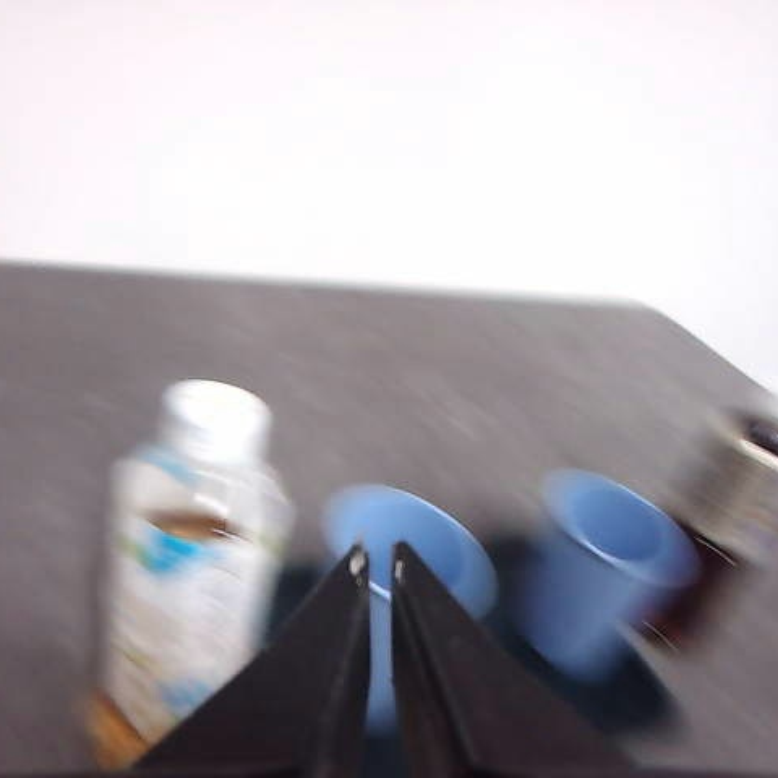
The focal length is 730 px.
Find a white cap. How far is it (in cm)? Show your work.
Pixel: (213, 422)
Opposite edges: (210, 461), (219, 382)
Size in the image = sqrt((219 - 210)^2 + (461 - 382)^2) = 80 px
True size ≈ 3.1 cm
Depth = focal length * true size / size in the image = 730 * 3.1 / 80 = 28.3 cm
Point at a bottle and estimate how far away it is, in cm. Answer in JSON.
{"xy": [201, 517], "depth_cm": 28.4}
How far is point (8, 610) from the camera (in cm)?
42.1
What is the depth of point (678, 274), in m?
1.23
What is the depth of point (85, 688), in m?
0.40
